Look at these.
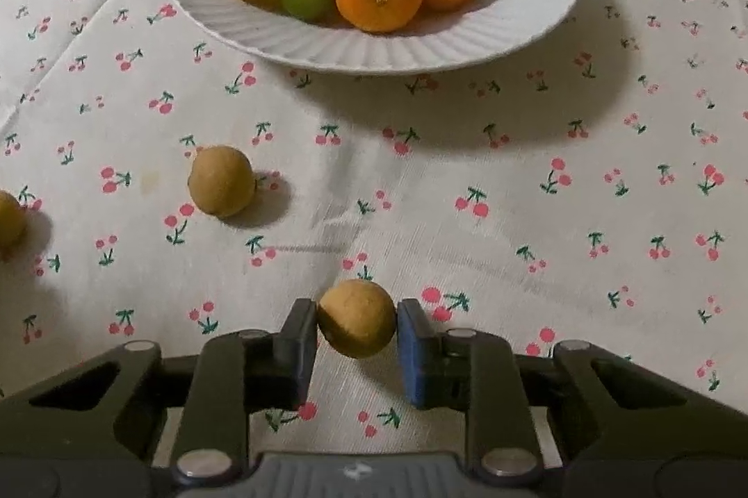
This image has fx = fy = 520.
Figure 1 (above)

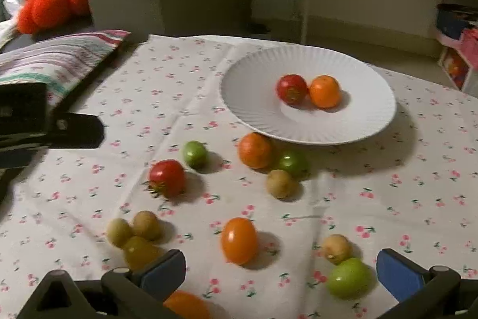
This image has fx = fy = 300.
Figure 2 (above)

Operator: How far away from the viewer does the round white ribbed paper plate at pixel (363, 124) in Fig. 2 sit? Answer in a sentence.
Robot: The z-distance from the camera to the round white ribbed paper plate at pixel (363, 124) in Fig. 2 is 31.2 centimeters.
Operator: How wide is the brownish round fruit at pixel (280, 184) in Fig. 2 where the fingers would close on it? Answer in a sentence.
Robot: A gripper closing on the brownish round fruit at pixel (280, 184) in Fig. 2 needs an opening of about 3.0 centimeters.
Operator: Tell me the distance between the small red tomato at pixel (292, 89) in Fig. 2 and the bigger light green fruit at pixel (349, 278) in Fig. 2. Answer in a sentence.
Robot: The bigger light green fruit at pixel (349, 278) in Fig. 2 lies at a distance from the small red tomato at pixel (292, 89) in Fig. 2 of about 22.8 centimeters.
